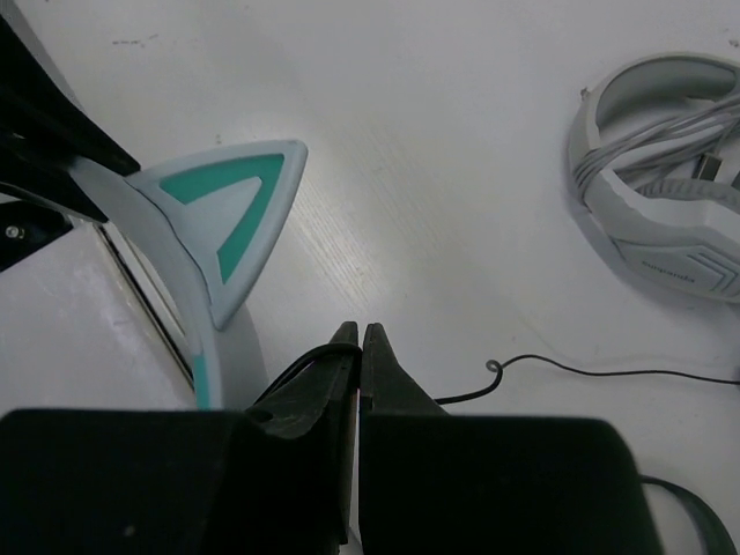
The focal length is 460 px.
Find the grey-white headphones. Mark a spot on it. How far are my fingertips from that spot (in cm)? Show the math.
Where the fingertips would meet: pixel (362, 332), depth: about 14.9 cm
Grey-white headphones: pixel (674, 226), depth: about 31.9 cm
Forward = object depth - fingertip depth = 31.9 - 14.9 = 17.0 cm
Right of the fingertips: about 21.5 cm
Down from the fingertips: about -5.3 cm
Total distance = sqrt(forward^2 + right^2 + down^2) = sqrt(17.0^2 + 21.5^2 + (-5.3)^2) = 27.9 cm
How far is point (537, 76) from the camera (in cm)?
42.0
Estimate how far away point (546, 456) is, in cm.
3.1
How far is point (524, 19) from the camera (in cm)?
43.0
